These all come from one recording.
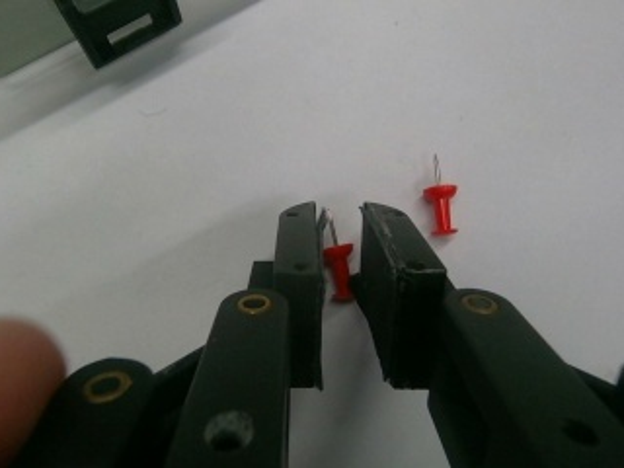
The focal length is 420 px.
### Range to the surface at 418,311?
0.074 metres.

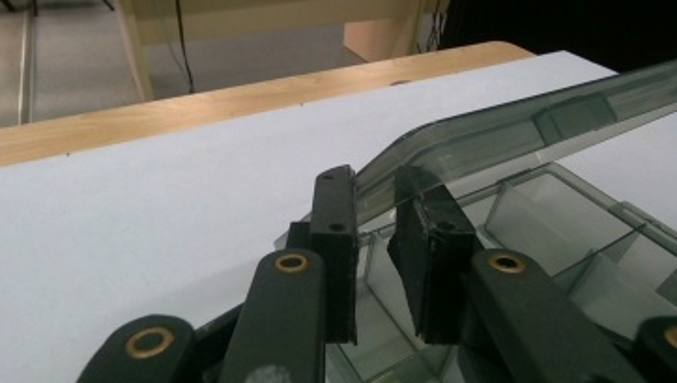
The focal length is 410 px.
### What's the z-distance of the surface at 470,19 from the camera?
1.513 metres.

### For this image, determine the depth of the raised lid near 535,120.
0.098 metres.

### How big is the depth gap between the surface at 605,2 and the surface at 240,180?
0.777 metres.

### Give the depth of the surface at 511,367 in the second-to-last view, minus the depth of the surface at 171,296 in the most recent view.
-0.161 metres.

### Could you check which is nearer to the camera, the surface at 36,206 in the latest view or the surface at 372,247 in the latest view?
The surface at 372,247 in the latest view.

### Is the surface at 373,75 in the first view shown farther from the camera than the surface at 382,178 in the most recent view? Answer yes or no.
Yes.

